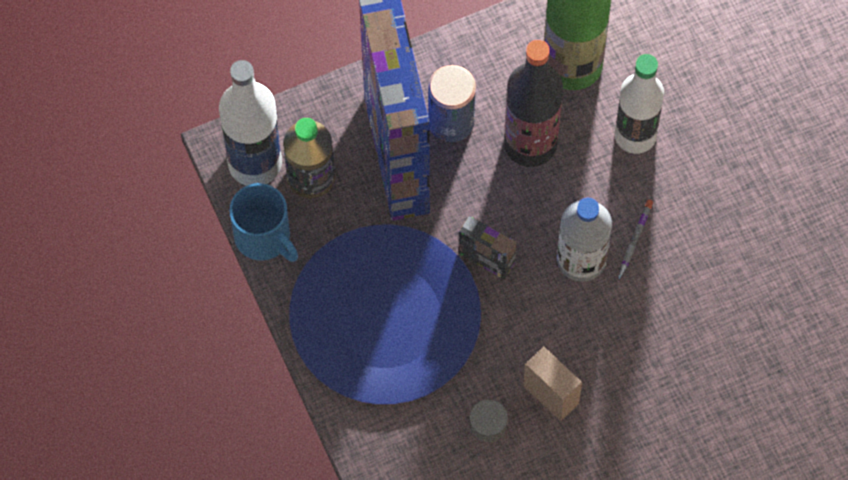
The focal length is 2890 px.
Range to the bottle at 533,108? A rough figure will do. Don't use digits.
Answer: three hundred ninety centimetres
Which object lies further away from the lens, the spot at pixel 439,13 or the can at 451,103?
Answer: the spot at pixel 439,13
What is the depth value of the pen at 636,236? A rough figure will do. Don't use digits.
Answer: four hundred two centimetres
I'd like to know which is nearer the camera: the spot at pixel 285,79 or the spot at pixel 645,197.
Answer: the spot at pixel 645,197
When you look at this photo, can you tell me which of the two, the spot at pixel 408,247 or the spot at pixel 184,434, is positioned farther away from the camera that took it?
Answer: the spot at pixel 184,434
